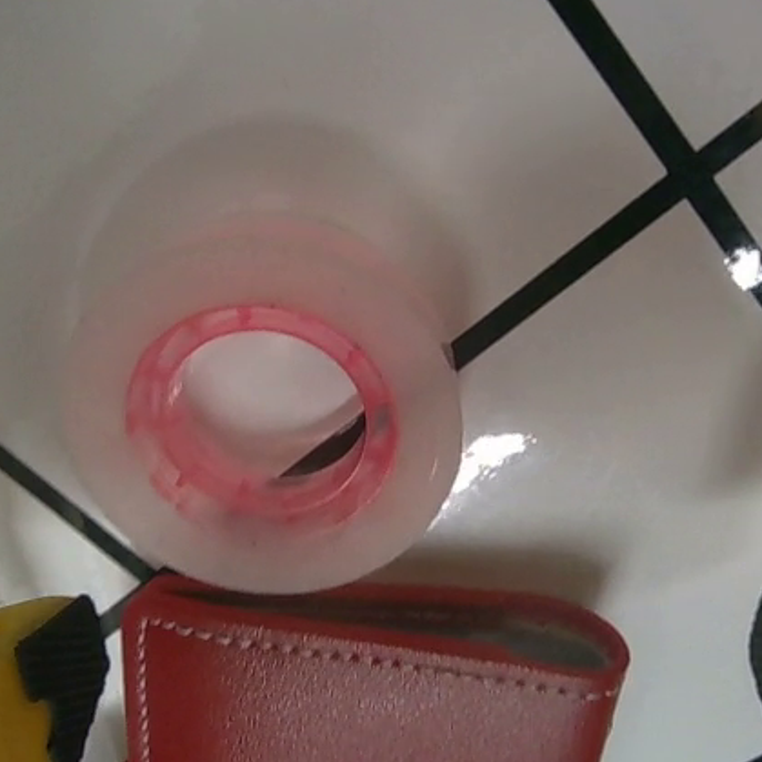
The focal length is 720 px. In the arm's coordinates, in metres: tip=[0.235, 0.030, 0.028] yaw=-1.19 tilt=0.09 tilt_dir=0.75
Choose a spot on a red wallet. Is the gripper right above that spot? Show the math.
Red wallet: at (339, 722)
Going straight down, the gripper lands at: (428, 539)
Gap right in the picture ≈ -0.014 m
Gap up in the picture ≈ -0.024 m
Picture right, in the arm's axes = (cos(yaw), sin(yaw)) = (cos(-1.19), sin(-1.19)) = (0.372, -0.928)
Picture up, in the arm's axes = (-sin(yaw), cos(yaw)) = (0.928, 0.372)
Move = gap right × picture right + gap up × picture up = -0.014 × (0.372, -0.928) + (-0.024) × (0.928, 0.372) = (-0.027, 0.004) m
Target = tip + move = (0.235, 0.030) + (-0.027, 0.004) = (0.208, 0.034) m
Length of the move = √((-0.027)² + 0.004²) = 0.027 m
Lined up (within 0.02 m)? 0.027 ≥ 0.02, so no
